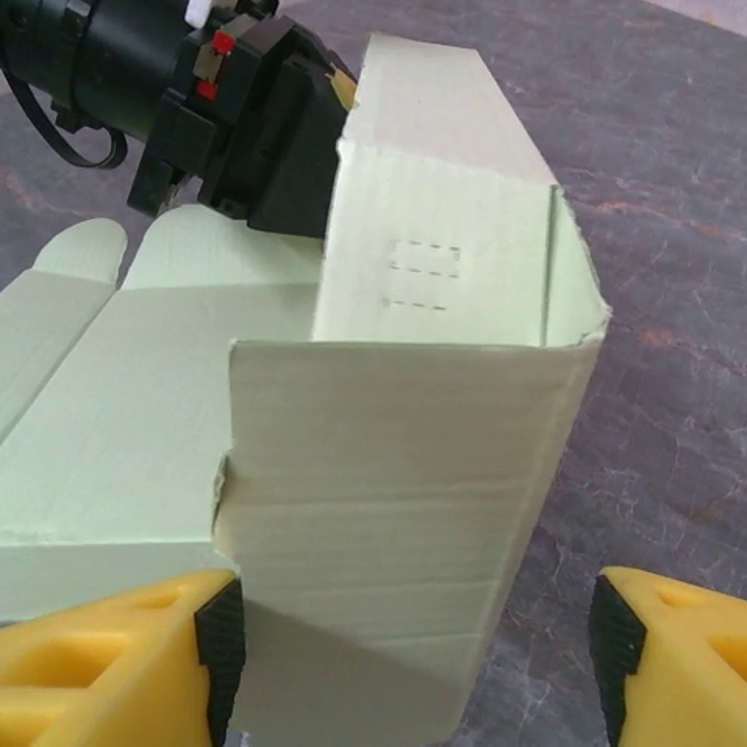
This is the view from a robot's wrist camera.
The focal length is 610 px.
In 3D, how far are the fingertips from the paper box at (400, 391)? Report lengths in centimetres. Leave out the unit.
3.9
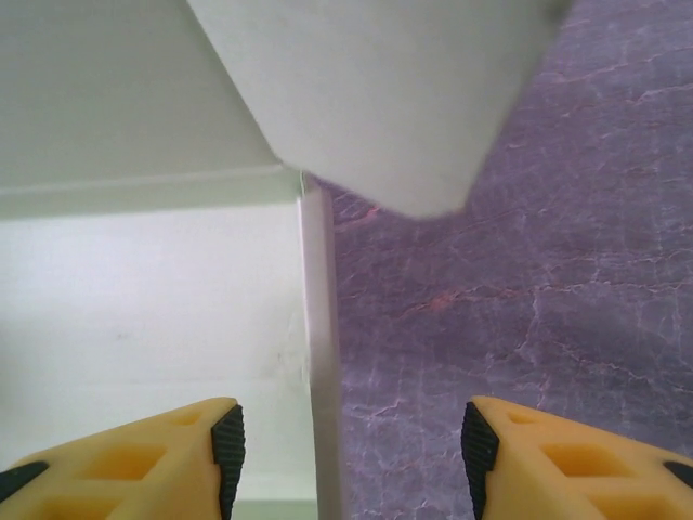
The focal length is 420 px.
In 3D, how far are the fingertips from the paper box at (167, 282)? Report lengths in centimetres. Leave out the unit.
7.6
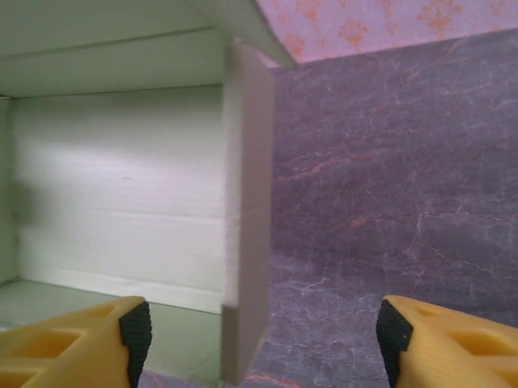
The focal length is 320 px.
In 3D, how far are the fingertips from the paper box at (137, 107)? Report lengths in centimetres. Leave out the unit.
10.7
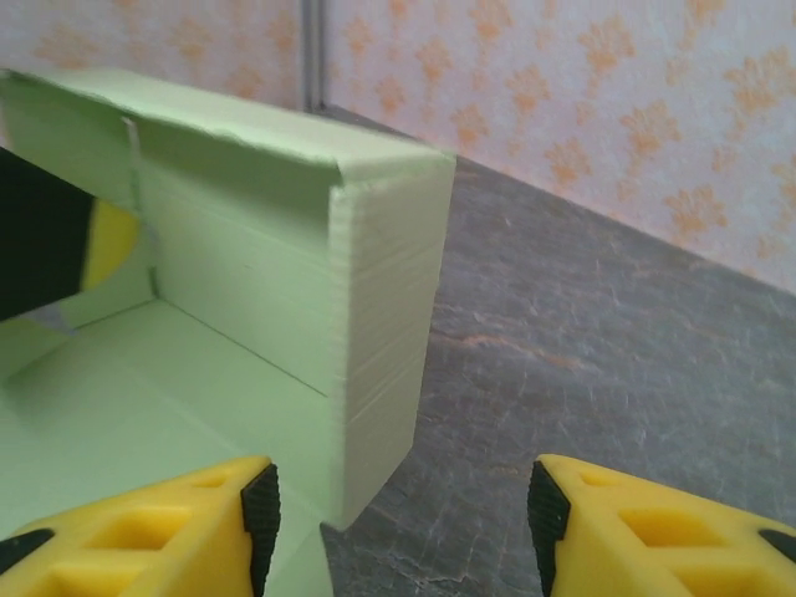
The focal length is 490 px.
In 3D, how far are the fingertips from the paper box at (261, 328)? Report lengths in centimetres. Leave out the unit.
12.0
